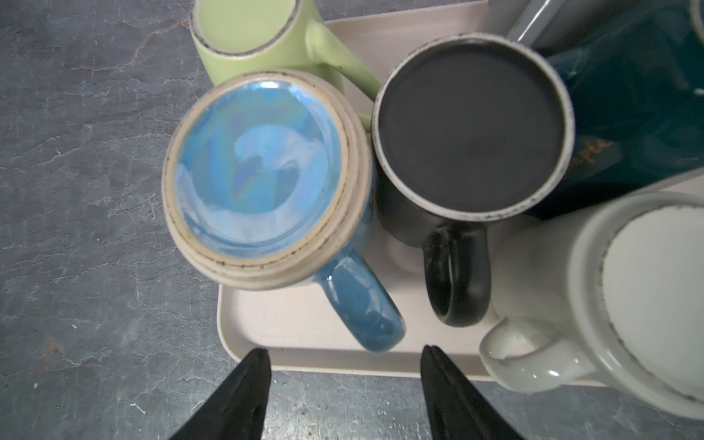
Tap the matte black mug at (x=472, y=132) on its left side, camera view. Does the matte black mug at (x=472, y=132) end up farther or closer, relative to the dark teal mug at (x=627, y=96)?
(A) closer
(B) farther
A
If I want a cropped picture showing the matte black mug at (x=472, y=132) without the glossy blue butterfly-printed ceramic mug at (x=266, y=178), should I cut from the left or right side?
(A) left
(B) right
A
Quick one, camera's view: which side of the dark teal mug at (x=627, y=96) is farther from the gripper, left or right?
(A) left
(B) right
B
